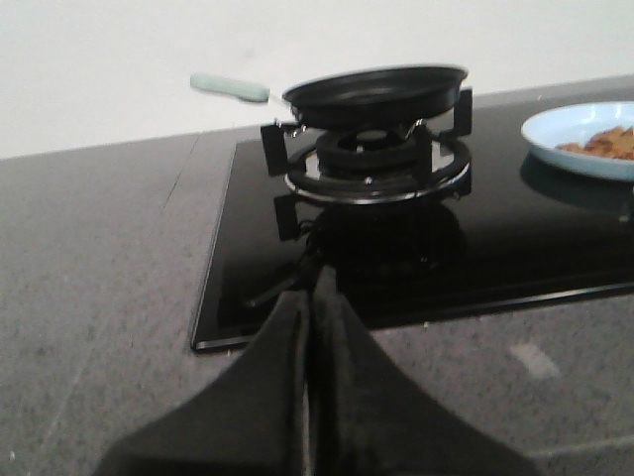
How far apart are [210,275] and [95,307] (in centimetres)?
7.5

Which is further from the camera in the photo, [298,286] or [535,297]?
[298,286]

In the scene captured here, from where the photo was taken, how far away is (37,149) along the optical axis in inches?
28.03

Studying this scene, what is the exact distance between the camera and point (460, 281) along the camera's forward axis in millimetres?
292

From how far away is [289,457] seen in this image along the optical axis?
60 millimetres

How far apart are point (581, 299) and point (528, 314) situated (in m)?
0.03

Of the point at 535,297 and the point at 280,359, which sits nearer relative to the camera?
the point at 280,359

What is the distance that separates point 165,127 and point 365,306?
21.11 inches

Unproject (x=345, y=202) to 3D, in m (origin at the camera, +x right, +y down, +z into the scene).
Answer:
(0.023, -0.011, 0.406)

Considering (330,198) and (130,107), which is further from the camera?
(130,107)

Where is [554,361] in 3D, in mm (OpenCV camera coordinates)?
(111, 68, 230)

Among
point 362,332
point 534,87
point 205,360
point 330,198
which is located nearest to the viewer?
point 362,332

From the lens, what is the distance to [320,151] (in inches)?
17.80

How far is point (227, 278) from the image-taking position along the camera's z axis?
0.33 metres

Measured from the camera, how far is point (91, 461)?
21.1 cm

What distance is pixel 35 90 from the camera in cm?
67.7

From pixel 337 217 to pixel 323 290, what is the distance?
268mm

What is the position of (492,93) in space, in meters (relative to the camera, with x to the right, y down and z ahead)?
(0.265, -0.185, 0.739)

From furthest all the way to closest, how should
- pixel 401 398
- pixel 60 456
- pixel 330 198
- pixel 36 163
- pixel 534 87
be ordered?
1. pixel 534 87
2. pixel 36 163
3. pixel 330 198
4. pixel 60 456
5. pixel 401 398

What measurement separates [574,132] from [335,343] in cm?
48.3

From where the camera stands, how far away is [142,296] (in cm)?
32.7

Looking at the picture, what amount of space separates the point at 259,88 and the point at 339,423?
35.5 centimetres

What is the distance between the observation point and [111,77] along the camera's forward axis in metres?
0.68
